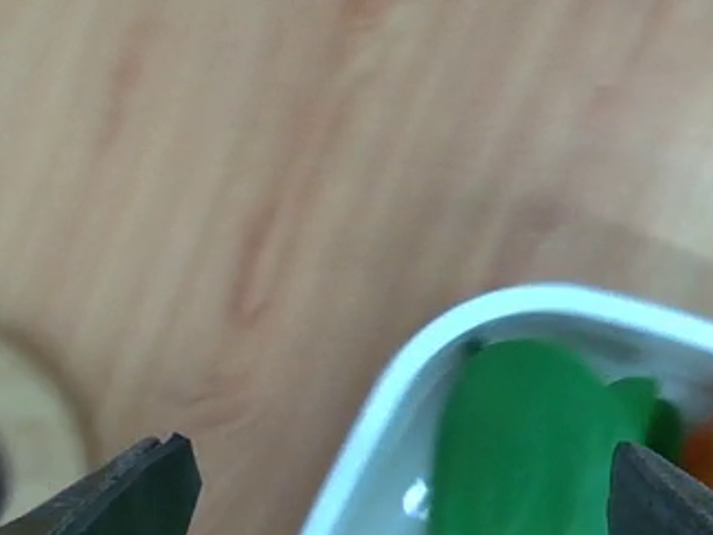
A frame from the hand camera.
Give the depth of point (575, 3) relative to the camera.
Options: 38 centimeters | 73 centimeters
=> 38 centimeters
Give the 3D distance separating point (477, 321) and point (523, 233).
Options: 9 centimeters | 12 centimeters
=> 9 centimeters
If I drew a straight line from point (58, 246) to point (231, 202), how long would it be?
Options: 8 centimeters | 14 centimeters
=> 8 centimeters
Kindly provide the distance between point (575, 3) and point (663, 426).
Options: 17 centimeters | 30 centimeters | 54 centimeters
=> 17 centimeters
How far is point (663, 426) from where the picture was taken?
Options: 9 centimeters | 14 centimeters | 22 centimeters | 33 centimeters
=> 33 centimeters
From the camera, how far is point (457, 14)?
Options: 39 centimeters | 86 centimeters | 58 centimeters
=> 39 centimeters
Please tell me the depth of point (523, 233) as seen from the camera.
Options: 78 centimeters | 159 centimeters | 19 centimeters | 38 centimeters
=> 38 centimeters
